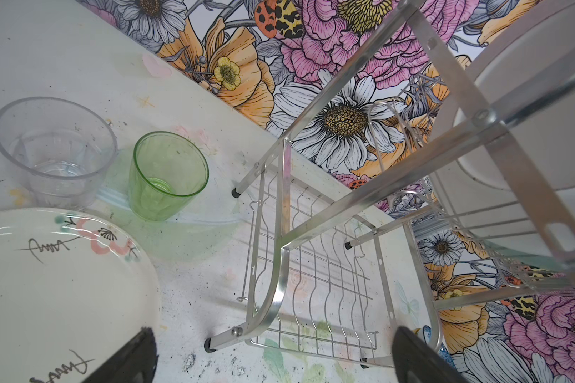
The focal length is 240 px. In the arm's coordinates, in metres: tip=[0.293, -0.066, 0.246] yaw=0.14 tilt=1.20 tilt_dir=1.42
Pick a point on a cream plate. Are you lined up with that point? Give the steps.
Cream plate: at (35, 289)
Going straight down, the gripper lands at: (134, 377)
Offset right in the image ~ -0.107 m
Offset up in the image ~ 0.063 m
Image right, in the arm's axes = (cos(yaw), sin(yaw)) = (cos(0.14), sin(0.14)) = (0.990, 0.140)
Image up, in the arm's axes = (-sin(yaw), cos(yaw)) = (-0.140, 0.990)
Move = offset right * image right + offset up * image up = -0.107 * (0.990, 0.140) + 0.063 * (-0.140, 0.990) = (-0.115, 0.047) m
Target = tip + move = (0.293, -0.066) + (-0.115, 0.047) = (0.178, -0.019) m
Distance to move = sqrt((-0.115)**2 + 0.047**2) = 0.124 m
Lined up (within 0.02 m)? 0.124 >= 0.02, so no
